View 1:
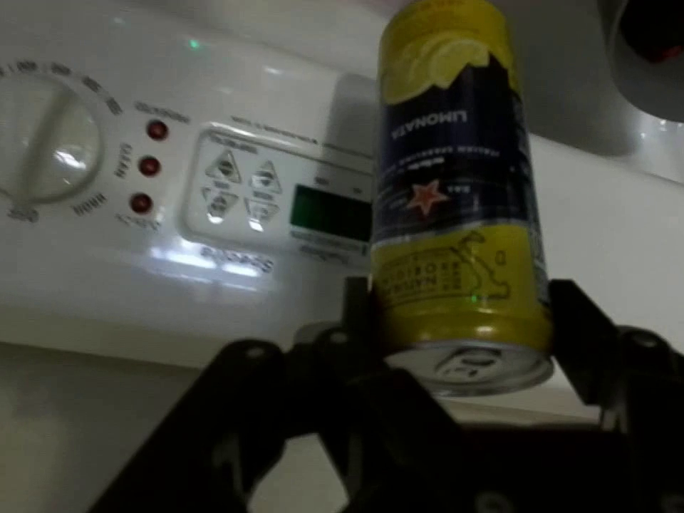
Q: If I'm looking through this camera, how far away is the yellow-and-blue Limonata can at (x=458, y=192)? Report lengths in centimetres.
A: 15.6
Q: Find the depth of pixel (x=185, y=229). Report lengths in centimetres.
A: 25.0
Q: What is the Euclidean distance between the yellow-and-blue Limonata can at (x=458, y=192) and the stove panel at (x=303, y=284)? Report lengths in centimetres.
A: 12.4
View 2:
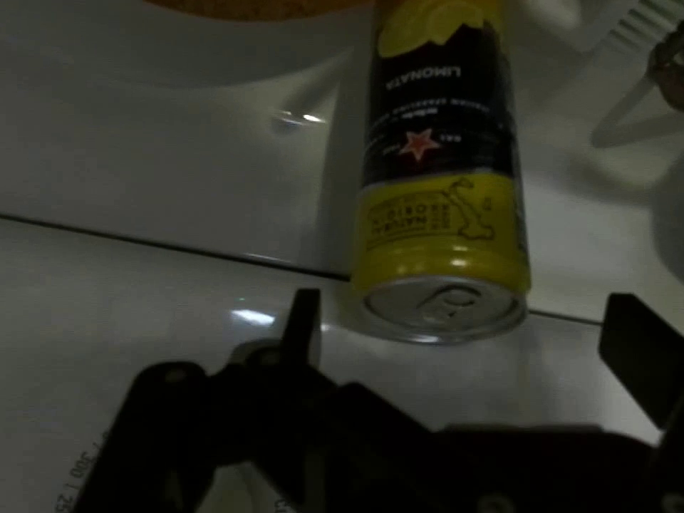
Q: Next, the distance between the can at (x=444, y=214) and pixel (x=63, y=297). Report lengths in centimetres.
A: 13.1
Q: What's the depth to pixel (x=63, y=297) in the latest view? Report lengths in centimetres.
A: 18.2
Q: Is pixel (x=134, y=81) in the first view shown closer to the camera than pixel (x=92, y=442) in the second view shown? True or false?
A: False
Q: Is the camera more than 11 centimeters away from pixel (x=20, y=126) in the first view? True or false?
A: True
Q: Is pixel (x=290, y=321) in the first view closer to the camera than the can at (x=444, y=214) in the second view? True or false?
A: False
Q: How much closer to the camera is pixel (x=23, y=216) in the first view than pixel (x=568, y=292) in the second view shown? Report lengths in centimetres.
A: 5.5
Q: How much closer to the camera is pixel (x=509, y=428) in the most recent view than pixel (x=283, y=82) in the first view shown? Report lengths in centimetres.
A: 17.9
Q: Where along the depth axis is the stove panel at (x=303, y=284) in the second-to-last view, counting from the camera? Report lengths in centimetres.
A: 26.3
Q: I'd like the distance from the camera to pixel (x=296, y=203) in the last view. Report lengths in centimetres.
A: 23.8
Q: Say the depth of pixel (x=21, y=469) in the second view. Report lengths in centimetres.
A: 16.8
